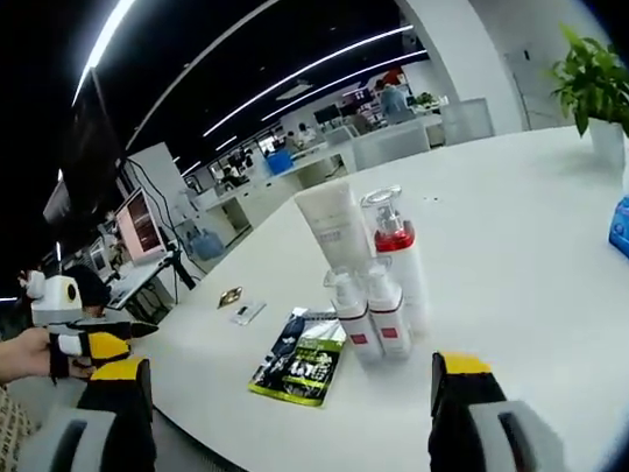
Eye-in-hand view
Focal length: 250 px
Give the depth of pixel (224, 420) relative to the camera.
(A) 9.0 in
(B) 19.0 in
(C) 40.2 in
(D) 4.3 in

A

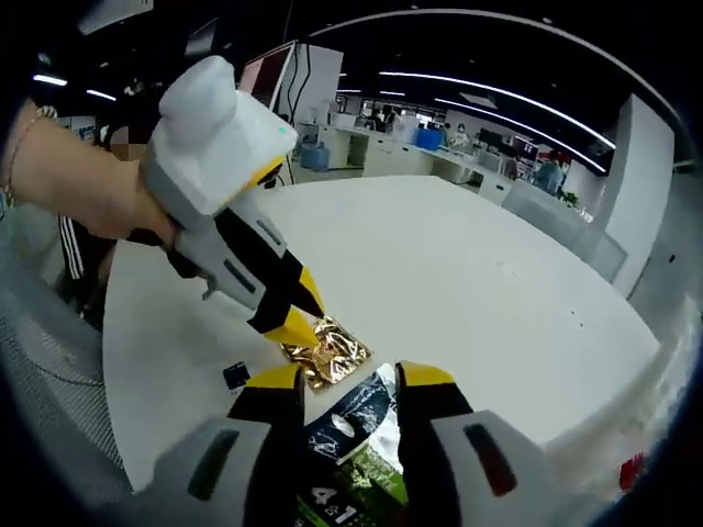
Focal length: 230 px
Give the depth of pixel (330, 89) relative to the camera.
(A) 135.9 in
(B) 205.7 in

A

